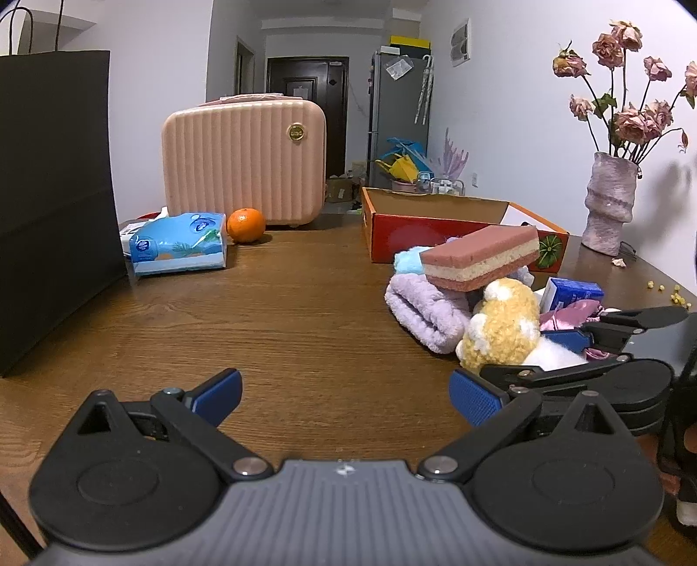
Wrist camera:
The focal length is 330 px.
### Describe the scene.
A wooden table holds a suitcase, an orange, a packet of wipes or tissues, an open box and a pile of soft items. A vase of dried-looking flowers stands on the right, and a dark door is visible in the background. Black gripper parts with blue pads fill the foreground.

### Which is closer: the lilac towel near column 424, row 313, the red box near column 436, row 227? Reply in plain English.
I'd say the lilac towel.

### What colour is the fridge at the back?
Grey

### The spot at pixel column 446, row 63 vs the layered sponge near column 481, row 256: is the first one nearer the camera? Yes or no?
No.

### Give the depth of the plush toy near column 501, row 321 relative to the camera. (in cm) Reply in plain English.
21.5 centimetres from the camera.

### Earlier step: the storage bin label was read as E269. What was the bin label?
E269

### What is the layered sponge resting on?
The lilac towel

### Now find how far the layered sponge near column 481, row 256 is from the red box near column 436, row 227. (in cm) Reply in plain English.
approx 18.8 centimetres

